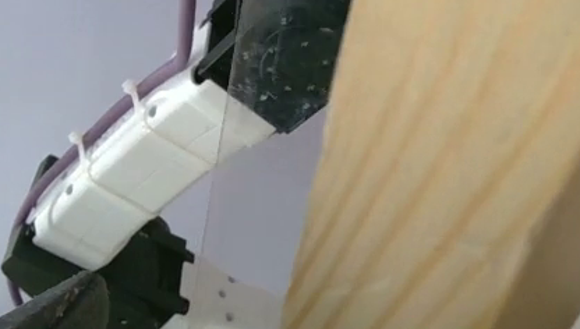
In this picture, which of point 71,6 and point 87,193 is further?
point 71,6

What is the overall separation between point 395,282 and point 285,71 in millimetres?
217

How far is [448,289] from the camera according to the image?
2.61 inches

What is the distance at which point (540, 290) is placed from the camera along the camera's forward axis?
0.062 metres

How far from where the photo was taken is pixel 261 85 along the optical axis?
0.291 m

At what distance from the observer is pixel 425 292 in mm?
69

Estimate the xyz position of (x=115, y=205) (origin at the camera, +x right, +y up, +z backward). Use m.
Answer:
(-0.104, -0.025, -0.358)

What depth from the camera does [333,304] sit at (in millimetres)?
85

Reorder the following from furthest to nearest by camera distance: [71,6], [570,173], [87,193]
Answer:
[71,6] → [87,193] → [570,173]

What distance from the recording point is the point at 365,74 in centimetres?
7.8

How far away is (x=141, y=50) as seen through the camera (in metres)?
0.774

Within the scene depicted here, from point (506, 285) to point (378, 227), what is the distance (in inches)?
0.76

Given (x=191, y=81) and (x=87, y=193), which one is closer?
(x=191, y=81)

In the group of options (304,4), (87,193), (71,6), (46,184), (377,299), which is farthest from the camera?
(71,6)

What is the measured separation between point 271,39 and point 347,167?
0.198 m

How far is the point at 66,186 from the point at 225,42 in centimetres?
14.5

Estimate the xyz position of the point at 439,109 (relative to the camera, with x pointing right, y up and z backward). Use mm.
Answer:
(16, 6, -66)

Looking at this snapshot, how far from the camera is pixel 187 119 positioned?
1.030ft

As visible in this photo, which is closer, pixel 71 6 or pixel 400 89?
pixel 400 89

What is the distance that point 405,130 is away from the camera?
0.071 m

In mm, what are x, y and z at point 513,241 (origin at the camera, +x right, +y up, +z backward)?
(22, -8, -59)

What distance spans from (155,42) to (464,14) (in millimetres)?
747

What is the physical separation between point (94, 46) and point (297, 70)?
55.7cm
